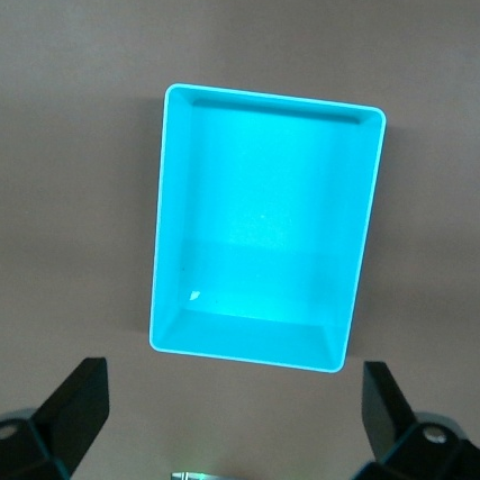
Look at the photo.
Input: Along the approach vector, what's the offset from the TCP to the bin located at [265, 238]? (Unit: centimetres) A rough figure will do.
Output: 43 centimetres
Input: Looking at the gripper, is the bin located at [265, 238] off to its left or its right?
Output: Right
